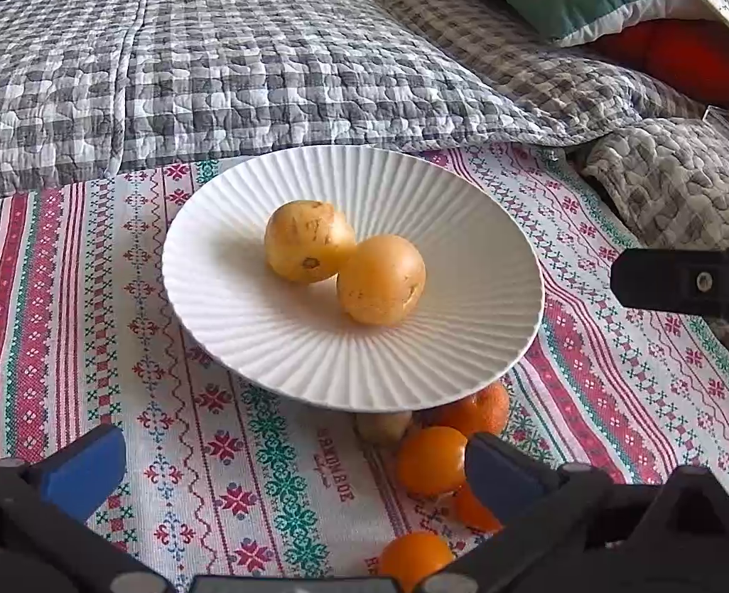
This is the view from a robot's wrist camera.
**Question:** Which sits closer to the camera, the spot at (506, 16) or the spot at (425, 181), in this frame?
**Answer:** The spot at (425, 181).

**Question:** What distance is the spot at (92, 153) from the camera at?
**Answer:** 0.352 m.

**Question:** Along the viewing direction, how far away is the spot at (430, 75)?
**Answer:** 0.455 m.

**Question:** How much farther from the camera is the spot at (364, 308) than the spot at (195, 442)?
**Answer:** 0.042 m.

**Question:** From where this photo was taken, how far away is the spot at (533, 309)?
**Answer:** 0.278 m.

